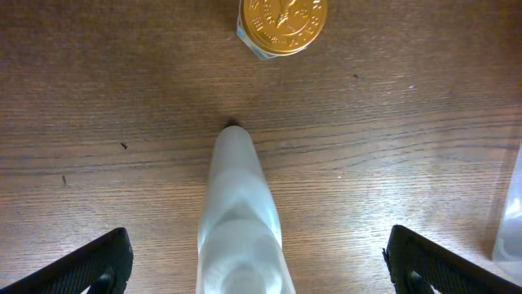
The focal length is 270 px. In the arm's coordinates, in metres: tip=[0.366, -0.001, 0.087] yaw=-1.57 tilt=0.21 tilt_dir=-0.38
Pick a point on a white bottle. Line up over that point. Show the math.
White bottle: pixel (241, 265)
Going straight down, the gripper lands at: (258, 241)
Offset right in the picture ≈ -0.006 m
Offset up in the picture ≈ 0.004 m
Picture right, in the arm's axes = (cos(yaw), sin(yaw)) = (cos(-1.57), sin(-1.57)) = (0.001, -1.000)
Picture up, in the arm's axes = (-sin(yaw), cos(yaw)) = (1.000, 0.001)
Move = offset right × picture right + offset up × picture up = -0.006 × (0.001, -1.000) + 0.004 × (1.000, 0.001) = (0.004, 0.006) m
Target = tip + move = (0.366, -0.001) + (0.004, 0.006) = (0.370, 0.005) m
Length of the move = √(0.004² + 0.006²) = 0.007 m
Lined up to begin with (within 0.02 m)? 0.007 < 0.02, so yes
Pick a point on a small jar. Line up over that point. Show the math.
Small jar: pixel (280, 24)
Going straight down, the gripper lands at: (258, 241)
Offset right in the picture ≈ 0.012 m
Offset up in the picture ≈ 0.081 m
Picture right, in the arm's axes = (cos(yaw), sin(yaw)) = (cos(-1.57), sin(-1.57)) = (0.001, -1.000)
Picture up, in the arm's axes = (-sin(yaw), cos(yaw)) = (1.000, 0.001)
Move = offset right × picture right + offset up × picture up = 0.012 × (0.001, -1.000) + 0.081 × (1.000, 0.001) = (0.081, -0.012) m
Target = tip + move = (0.366, -0.001) + (0.081, -0.012) = (0.447, -0.013) m
Length of the move = √(0.081² + (-0.012)²) = 0.082 m
Lined up to begin with (within 0.02 m)? 0.082 ≥ 0.02, so no
